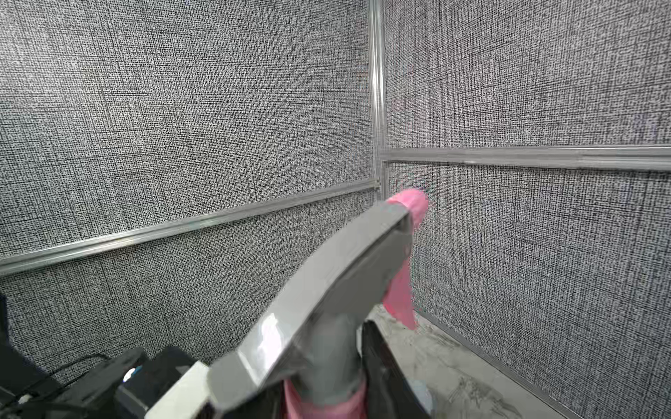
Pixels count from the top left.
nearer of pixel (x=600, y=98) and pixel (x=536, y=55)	Pixel (x=600, y=98).
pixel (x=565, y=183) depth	42.7 cm.
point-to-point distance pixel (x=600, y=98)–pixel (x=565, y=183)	13.4 cm.
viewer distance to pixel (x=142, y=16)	48.7 cm.
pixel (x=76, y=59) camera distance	45.1 cm.
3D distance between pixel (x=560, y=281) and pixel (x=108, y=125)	96.1 cm.
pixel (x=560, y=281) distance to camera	46.1 cm.
